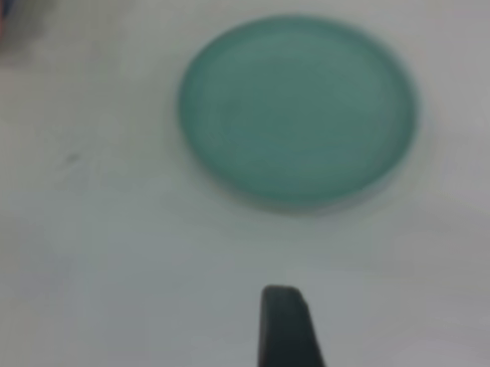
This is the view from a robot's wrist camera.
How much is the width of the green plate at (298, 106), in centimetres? around 20.6 centimetres
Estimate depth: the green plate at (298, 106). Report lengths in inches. around 21.4 inches
